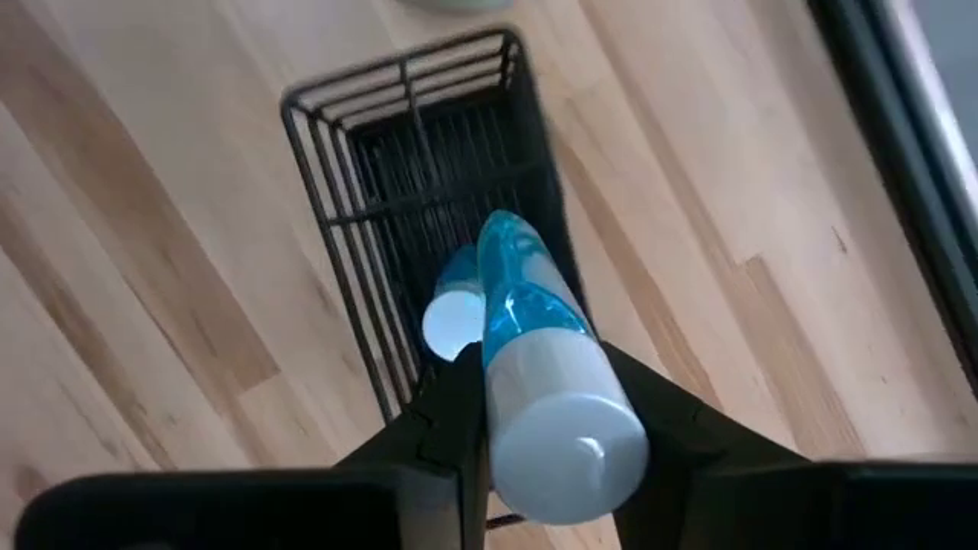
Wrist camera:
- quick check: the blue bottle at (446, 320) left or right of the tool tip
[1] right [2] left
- [2] left
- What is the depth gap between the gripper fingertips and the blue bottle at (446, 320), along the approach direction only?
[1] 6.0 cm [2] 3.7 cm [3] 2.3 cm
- [2] 3.7 cm
